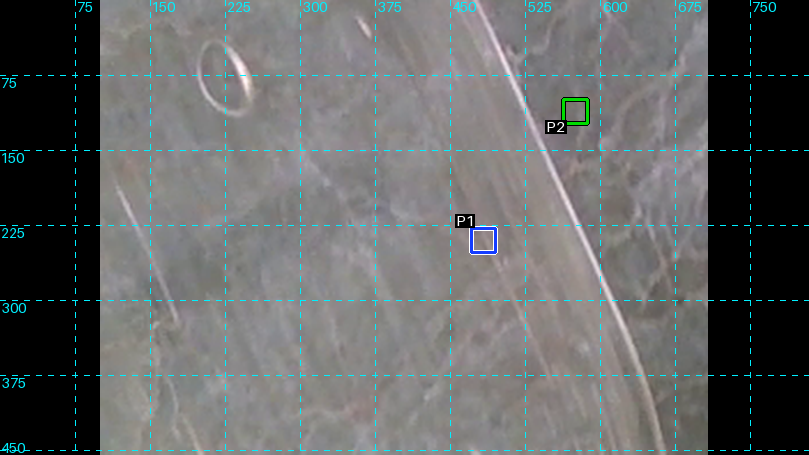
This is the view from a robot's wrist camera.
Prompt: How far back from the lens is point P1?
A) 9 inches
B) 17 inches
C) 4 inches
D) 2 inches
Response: C

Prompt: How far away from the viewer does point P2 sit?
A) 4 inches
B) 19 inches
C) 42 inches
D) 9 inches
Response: A

